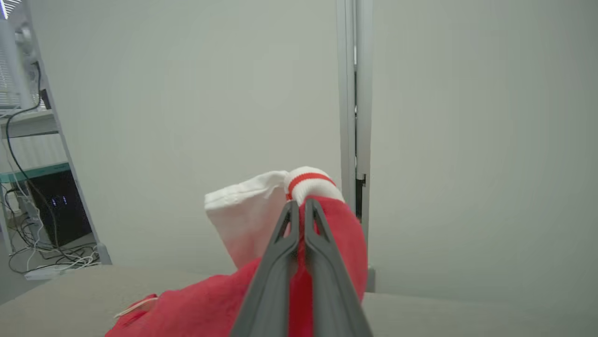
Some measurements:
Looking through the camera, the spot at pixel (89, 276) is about 46.4cm away.
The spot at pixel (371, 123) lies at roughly 53.5cm from the camera.
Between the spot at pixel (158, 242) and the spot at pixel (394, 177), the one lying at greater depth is the spot at pixel (158, 242).
